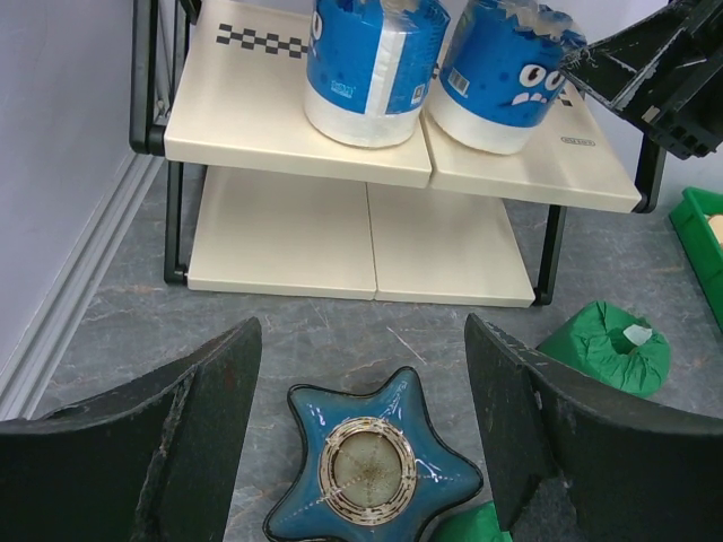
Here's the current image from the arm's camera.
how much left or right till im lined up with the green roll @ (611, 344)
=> right: 0.28 m
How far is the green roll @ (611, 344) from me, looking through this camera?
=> about 0.49 m
